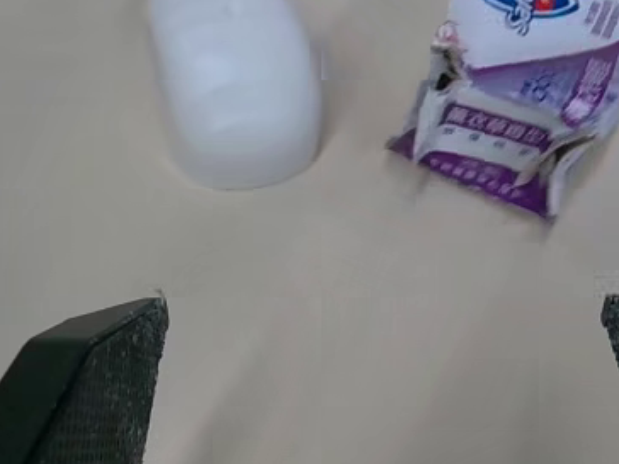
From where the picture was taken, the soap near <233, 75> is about 0.156m away.
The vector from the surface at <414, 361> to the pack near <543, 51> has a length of 0.072m.
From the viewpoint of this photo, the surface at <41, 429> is 0.062m away.
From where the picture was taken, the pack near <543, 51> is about 0.145m away.
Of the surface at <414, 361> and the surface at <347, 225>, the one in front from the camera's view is the surface at <414, 361>.
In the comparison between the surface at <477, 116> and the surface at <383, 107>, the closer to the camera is the surface at <477, 116>.
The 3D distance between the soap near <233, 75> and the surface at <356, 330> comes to 0.065m.
